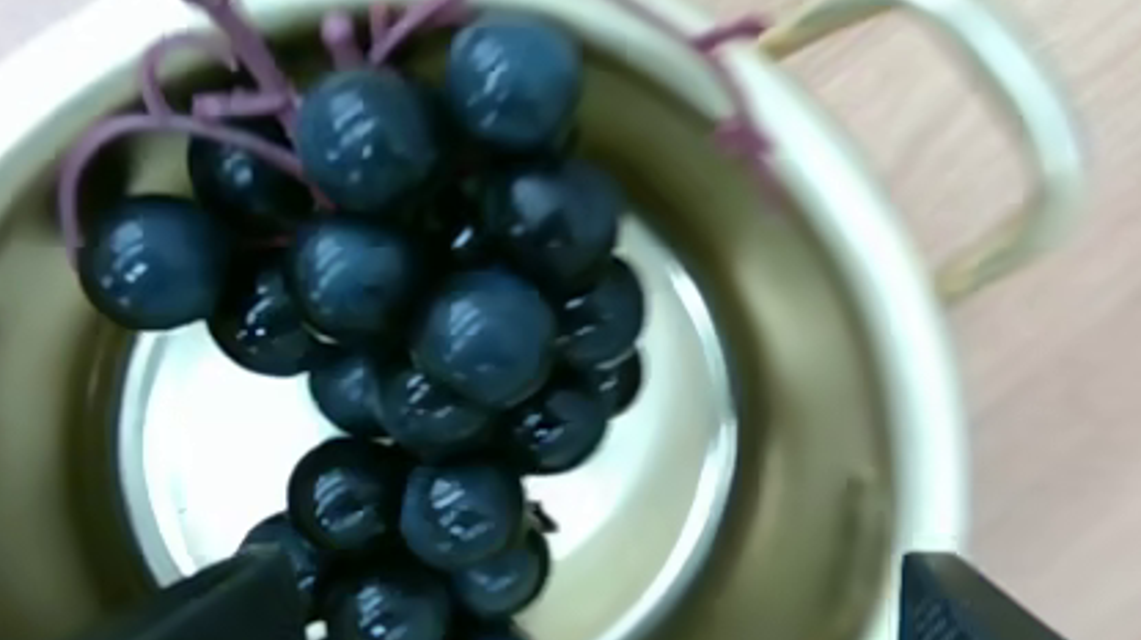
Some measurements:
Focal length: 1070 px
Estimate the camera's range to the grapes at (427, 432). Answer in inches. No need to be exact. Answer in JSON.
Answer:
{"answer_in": 6}
